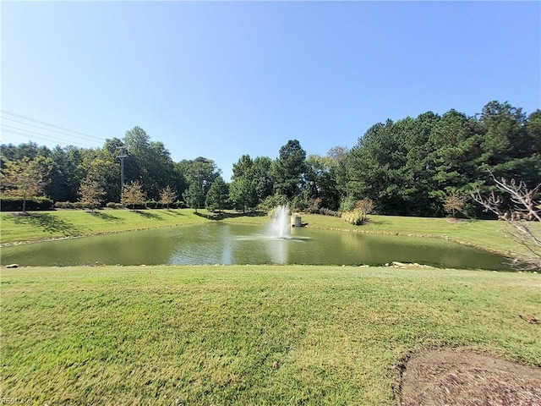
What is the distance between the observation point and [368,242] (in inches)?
731

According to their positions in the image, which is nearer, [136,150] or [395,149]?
[395,149]

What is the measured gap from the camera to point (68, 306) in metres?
3.96

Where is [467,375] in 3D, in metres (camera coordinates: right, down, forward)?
(2.20, 1.94, 2.73)

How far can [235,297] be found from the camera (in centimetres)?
430

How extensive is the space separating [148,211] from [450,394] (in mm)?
39284

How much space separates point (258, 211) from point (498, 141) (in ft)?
105

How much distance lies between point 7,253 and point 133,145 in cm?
4725

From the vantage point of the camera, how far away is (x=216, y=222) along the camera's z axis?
33.8 meters

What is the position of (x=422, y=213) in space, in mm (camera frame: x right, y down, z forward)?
(20866, 1453, 33500)

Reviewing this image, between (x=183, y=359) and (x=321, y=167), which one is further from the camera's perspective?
(x=321, y=167)

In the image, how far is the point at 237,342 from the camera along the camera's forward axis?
10.7ft

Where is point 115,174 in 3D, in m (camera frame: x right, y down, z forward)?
(-29.51, -5.39, 46.34)

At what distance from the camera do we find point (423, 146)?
33.4m

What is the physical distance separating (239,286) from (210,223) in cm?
2882

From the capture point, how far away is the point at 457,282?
5766 mm

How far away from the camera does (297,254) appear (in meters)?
13.3

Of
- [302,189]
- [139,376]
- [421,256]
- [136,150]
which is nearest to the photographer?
[139,376]

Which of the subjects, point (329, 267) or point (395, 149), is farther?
point (395, 149)

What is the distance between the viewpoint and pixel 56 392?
2.52m

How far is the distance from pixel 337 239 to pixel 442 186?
21.7 m

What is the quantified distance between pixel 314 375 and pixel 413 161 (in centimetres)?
3670

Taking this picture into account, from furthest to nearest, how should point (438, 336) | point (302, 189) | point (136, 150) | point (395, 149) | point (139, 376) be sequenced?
point (136, 150)
point (302, 189)
point (395, 149)
point (438, 336)
point (139, 376)
